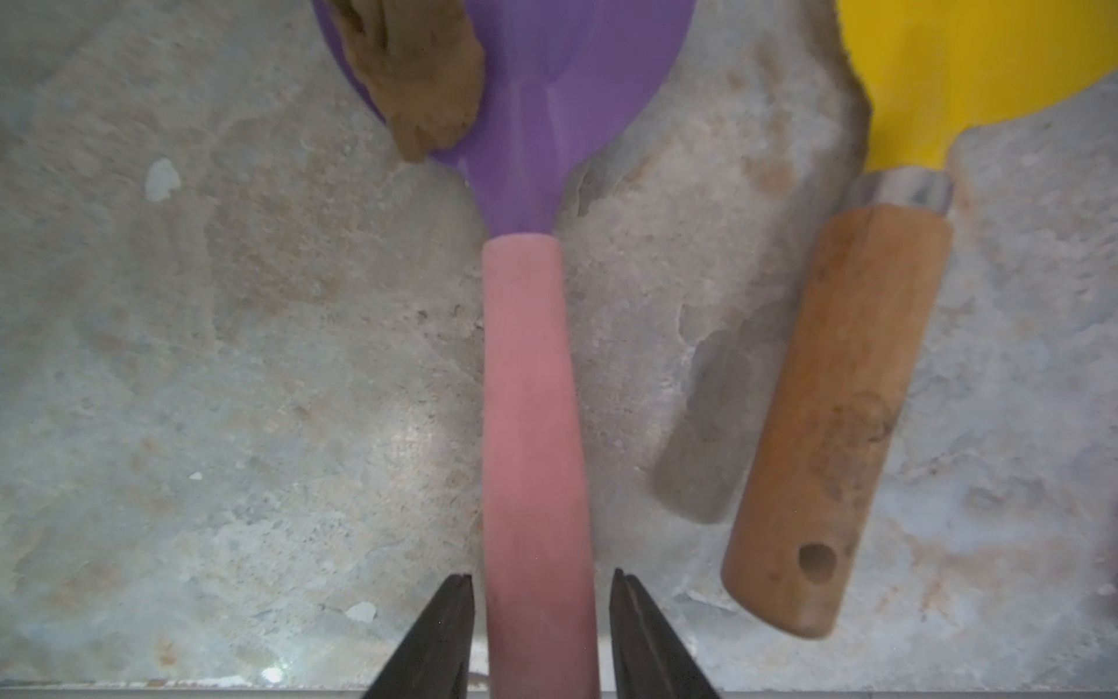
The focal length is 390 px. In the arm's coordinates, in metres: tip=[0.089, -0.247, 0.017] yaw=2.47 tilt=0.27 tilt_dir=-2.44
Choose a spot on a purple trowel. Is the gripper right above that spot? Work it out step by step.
Purple trowel: at (561, 66)
Where the gripper would land: (541, 557)
Error right in the image ~ 0.004 m
Error up in the image ~ 0.108 m
Image right, in the arm's axes = (cos(yaw), sin(yaw)) = (cos(2.47), sin(2.47)) = (-0.783, 0.622)
Image up, in the arm's axes = (-sin(yaw), cos(yaw)) = (-0.622, -0.783)
Move = error right * image right + error up * image up = 0.004 * (-0.783, 0.622) + 0.108 * (-0.622, -0.783) = (-0.070, -0.082) m
Target = tip + move = (0.089, -0.247) + (-0.070, -0.082) = (0.019, -0.329) m
Distance to move = sqrt((-0.070)**2 + (-0.082)**2) = 0.108 m
Lined up (within 0.02 m)? 0.108 >= 0.02, so no
